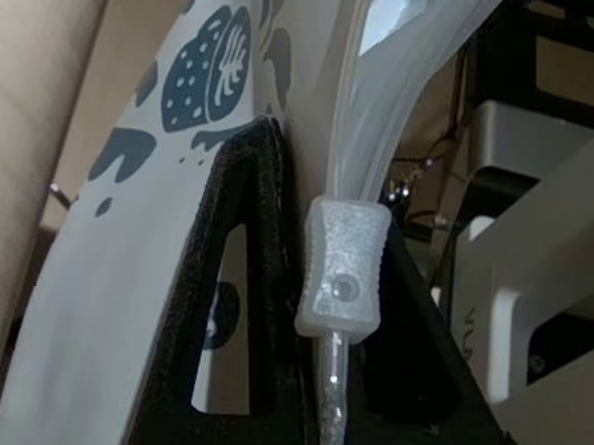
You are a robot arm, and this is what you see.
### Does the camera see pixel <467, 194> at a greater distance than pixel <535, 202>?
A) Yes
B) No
A

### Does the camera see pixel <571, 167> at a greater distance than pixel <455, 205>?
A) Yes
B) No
B

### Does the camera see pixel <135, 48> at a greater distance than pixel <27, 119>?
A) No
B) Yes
B

